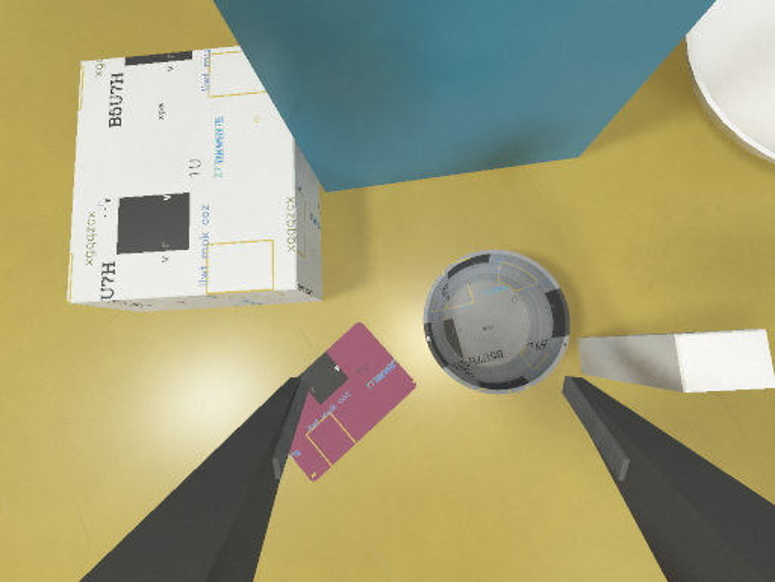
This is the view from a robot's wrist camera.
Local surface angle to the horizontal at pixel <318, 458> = 0 deg
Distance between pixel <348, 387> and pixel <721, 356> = 18.0 centimeters
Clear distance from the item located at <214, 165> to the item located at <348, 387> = 2.5 centimeters
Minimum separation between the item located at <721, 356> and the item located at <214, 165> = 15.8 centimeters
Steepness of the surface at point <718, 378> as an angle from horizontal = 0 deg
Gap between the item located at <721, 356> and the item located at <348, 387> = 9.9 centimeters
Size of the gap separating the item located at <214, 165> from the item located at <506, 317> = 6.4 centimeters
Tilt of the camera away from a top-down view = 9 deg
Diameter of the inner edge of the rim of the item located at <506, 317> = 7.3 centimeters
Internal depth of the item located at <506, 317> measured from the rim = 2.8 centimeters
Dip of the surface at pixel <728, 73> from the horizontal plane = 0 deg
